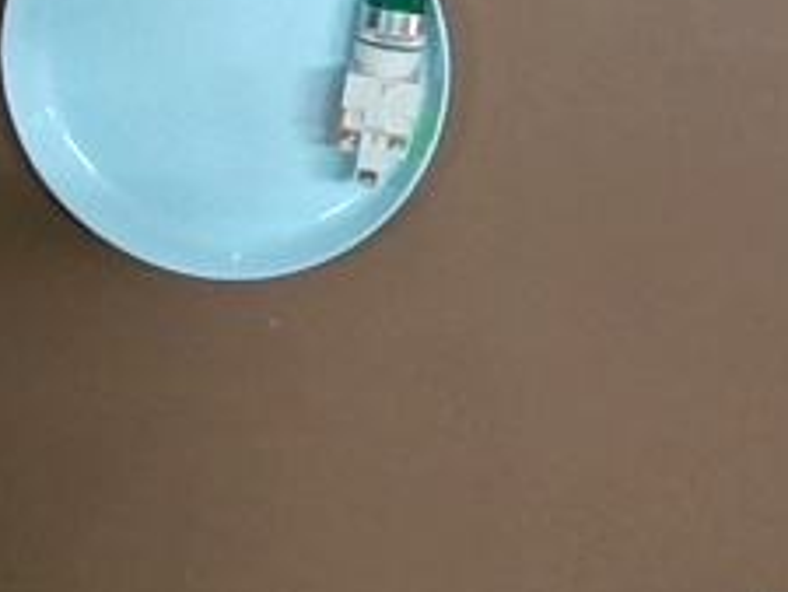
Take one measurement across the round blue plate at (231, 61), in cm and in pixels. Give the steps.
Real size ≈ 18.5 cm
Endpoints: (1, 61), (446, 61)
Size in the image = 446 - 1 = 445 px
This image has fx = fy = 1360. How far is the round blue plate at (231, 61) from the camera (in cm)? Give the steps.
Depth = focal length * real size / size in the image = 1360 * 18.5 / 445 = 56.5 cm
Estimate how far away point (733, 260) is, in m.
0.596
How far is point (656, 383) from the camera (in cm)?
61.2
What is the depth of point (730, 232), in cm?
59.3
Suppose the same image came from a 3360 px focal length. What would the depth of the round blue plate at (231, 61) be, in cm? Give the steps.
Depth = focal length * real size / size in the image = 3360 * 18.5 / 445 = 139.7 cm
